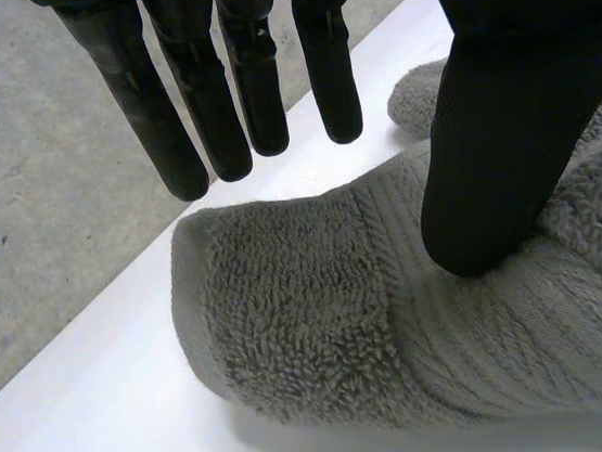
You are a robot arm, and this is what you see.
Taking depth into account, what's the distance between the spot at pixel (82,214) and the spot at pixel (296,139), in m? 0.24 m
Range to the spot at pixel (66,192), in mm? 444 mm
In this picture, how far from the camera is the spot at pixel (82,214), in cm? 45 cm
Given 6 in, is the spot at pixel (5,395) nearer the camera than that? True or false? false
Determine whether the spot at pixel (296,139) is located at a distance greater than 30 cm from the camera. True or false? true
